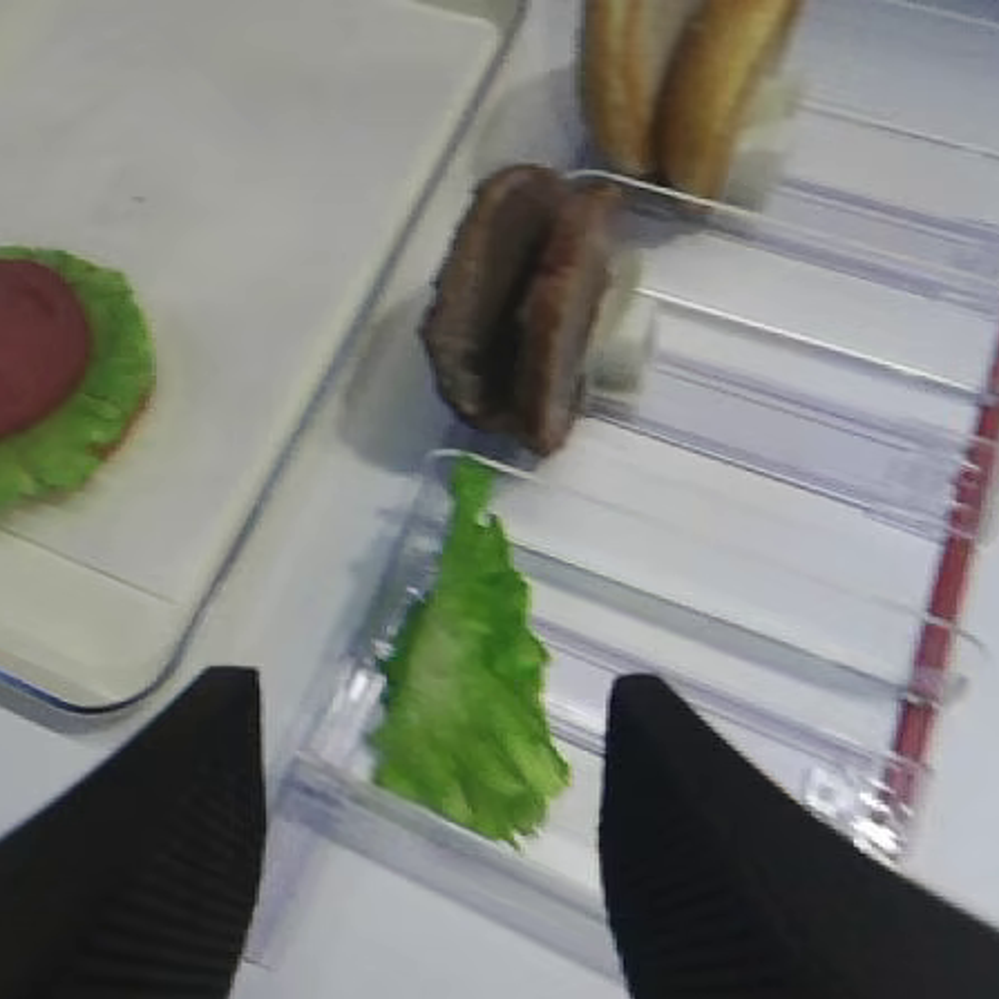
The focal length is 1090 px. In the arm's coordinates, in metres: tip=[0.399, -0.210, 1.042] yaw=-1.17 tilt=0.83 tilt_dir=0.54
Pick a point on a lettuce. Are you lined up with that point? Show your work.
Lettuce: at (465, 669)
Spot straight below the gripper: (551, 912)
Gap right in the image ≈ -0.018 m
Gap up in the image ≈ 0.057 m
Image right, in the arm's axes = (cos(yaw), sin(yaw)) = (cos(-1.17), sin(-1.17)) = (0.390, -0.921)
Image up, in the arm's axes = (-sin(yaw), cos(yaw)) = (0.921, 0.390)
Move = gap right × image right + gap up × image up = -0.018 × (0.390, -0.921) + 0.057 × (0.921, 0.390) = (0.045, 0.039) m
Target = tip + move = (0.399, -0.210) + (0.045, 0.039) = (0.444, -0.171) m
Distance to move = √(0.045² + 0.039²) = 0.060 m
Lined up (within 0.02 m)? 0.060 ≥ 0.02, so no
